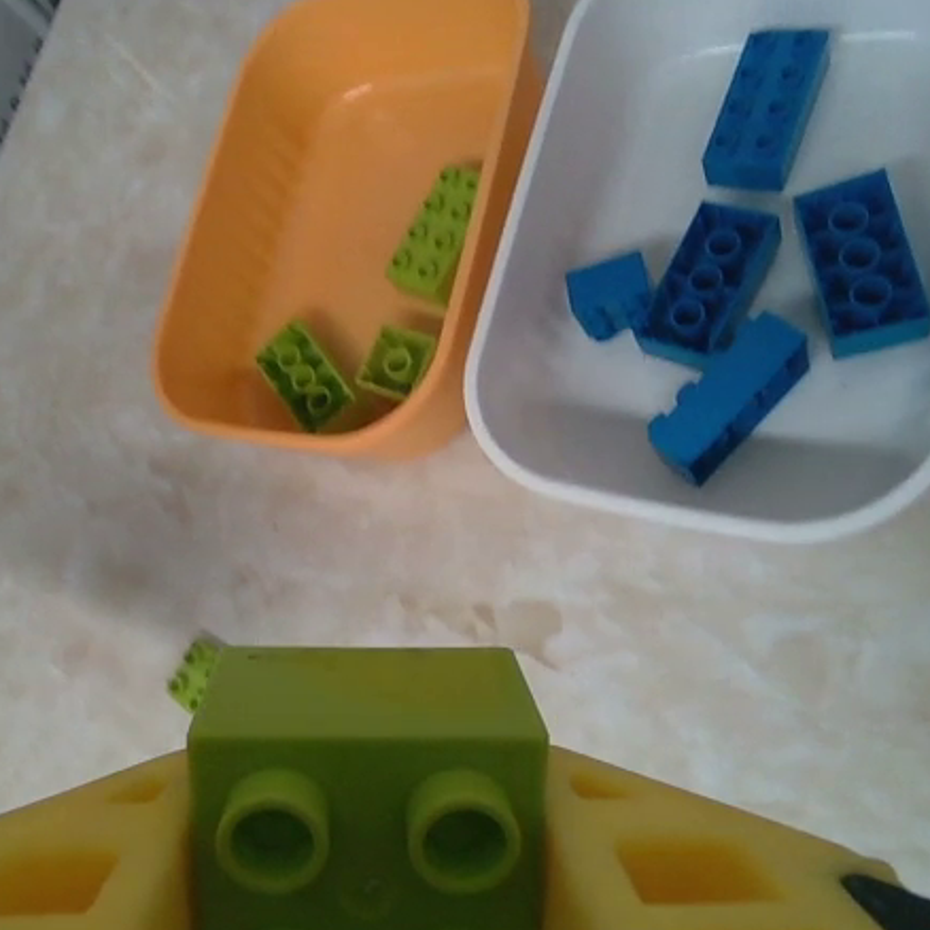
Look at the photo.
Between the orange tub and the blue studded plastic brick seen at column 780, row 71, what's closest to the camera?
the blue studded plastic brick
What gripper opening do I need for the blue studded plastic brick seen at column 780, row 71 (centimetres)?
3.5cm
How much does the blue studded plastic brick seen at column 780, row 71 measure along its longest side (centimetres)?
6.8cm
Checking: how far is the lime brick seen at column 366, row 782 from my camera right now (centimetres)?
7.5cm
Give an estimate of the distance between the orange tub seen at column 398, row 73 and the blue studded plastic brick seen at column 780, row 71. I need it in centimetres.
19.9cm
